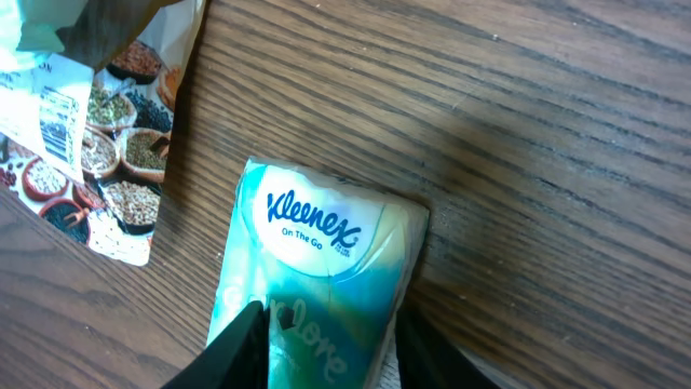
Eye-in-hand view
What is the depth gap between the gripper fingertips and the barcode at <58, 104>, along the approach direction only? Report lengths in meters. Format: JSON
Answer: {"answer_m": 0.041}
Measured only along the gripper's pointing direction, how far away from the fingertips is the packet at <84, 141>? Report lengths in meters. Format: JSON
Answer: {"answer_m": 0.038}
how much do i slide the jaws over and up or down so they're lined up on the teal tissue pack at <327, 236>
Report lengths in meters. Format: JSON Use signs: + is left and up.
Answer: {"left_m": 0.004, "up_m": 0.024}
Relative to the claw's center line in the wrist camera, how far up or down is the barcode at <58, 104>? Report lengths in meters. Format: JSON Positive means up.
Answer: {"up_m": 0.051}
Need the vertical delta between the gripper's pointing axis and the packet at <84, 141> in end-effector coordinates. Report lengths in meters. Format: JSON Count up as positive.
Answer: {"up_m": 0.040}
Should the hand be moved left or right to match up with the packet at <84, 141>? Format: JSON
Answer: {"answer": "left"}
From where this photo was taken, how far away is the teal tissue pack at <327, 236>? Report lengths in meters. Format: JSON
Answer: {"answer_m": 0.089}
If you want to line up with the barcode at <58, 104>, is it a left or a right move? Format: JSON
Answer: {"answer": "left"}
